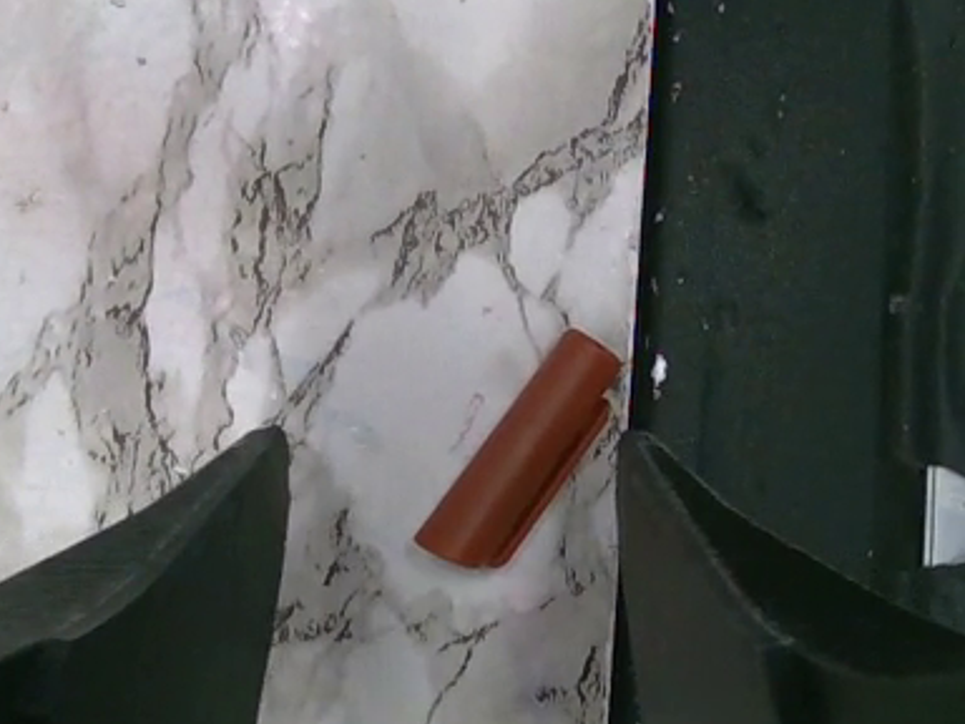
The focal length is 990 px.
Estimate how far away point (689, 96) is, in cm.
16.8
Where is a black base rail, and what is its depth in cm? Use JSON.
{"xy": [890, 219], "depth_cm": 16.6}
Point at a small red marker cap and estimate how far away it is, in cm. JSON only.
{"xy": [521, 451], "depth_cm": 15.7}
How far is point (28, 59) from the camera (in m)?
0.167
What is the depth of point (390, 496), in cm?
16.2
